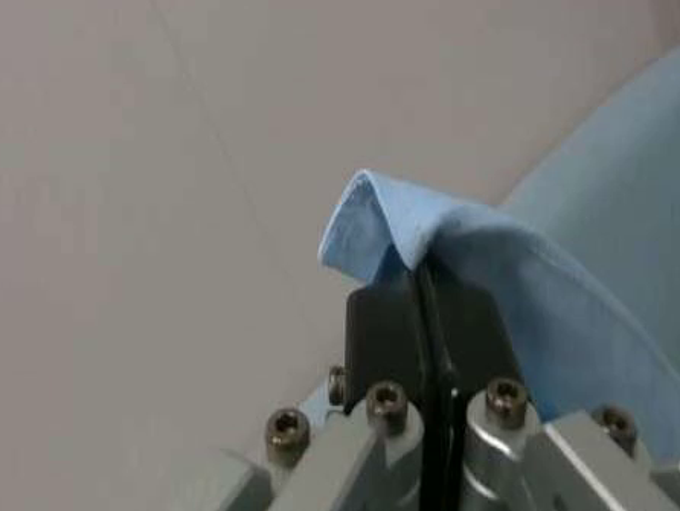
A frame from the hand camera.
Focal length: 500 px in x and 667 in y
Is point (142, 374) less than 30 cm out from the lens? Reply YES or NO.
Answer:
NO
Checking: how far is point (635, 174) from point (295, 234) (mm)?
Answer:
457 mm
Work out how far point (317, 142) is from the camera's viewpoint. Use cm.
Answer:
58.2 cm
